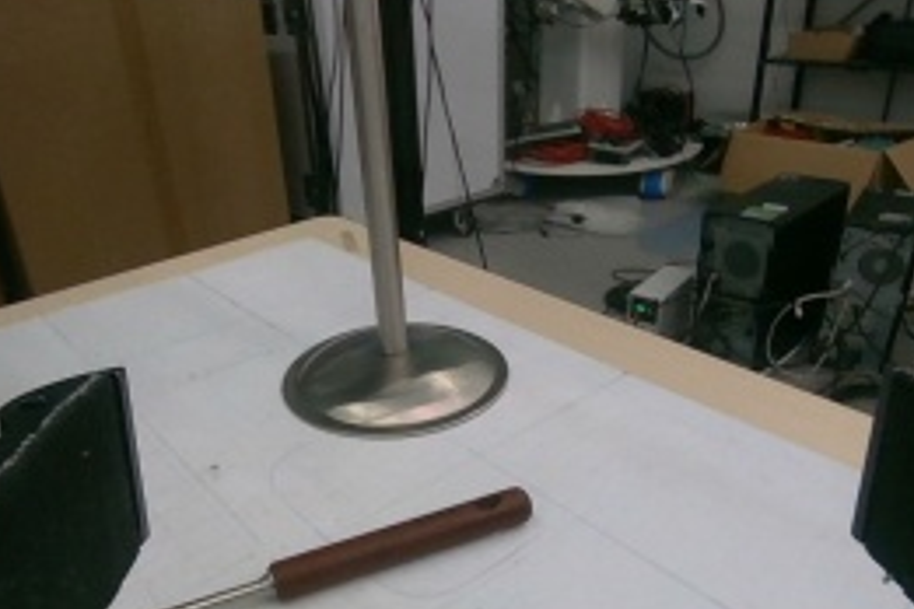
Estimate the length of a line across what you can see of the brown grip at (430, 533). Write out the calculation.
Real size ≈ 12.1 cm
Edges: (276, 582), (530, 503)
Size in pixels = √((530 − 276)² + (582 − 503)²) = 266 px
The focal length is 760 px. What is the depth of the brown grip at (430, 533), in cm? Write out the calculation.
Distance from the camera = focal length × real size / size in pixels = 760 × 12.1 / 266 = 34.6 cm
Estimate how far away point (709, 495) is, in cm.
37.5
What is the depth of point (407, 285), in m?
0.647
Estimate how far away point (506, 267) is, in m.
2.438
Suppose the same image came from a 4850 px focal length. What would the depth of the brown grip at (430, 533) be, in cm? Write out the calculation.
Distance from the camera = focal length × real size / size in pixels = 4850 × 12.1 / 266 = 220.6 cm
